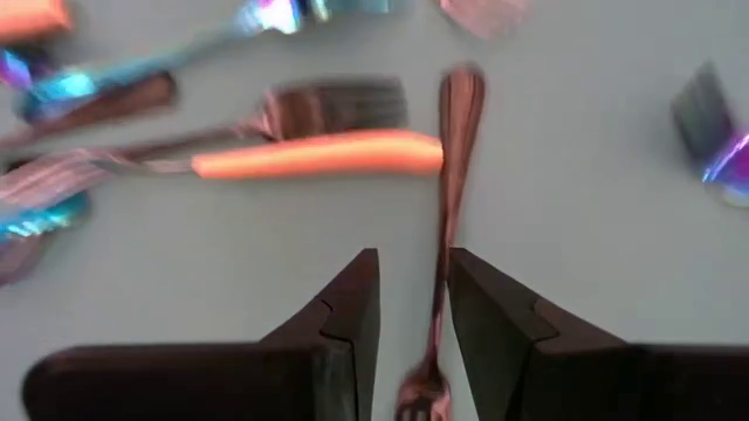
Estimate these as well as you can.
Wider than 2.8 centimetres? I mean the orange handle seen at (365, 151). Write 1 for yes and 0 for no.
0
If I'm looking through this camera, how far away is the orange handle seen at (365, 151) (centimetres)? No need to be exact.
17 centimetres
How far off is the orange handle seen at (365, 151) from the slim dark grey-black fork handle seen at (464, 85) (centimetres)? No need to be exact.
6 centimetres
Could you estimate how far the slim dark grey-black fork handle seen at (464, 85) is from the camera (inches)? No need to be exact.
7 inches
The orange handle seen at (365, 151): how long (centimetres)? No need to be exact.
12 centimetres
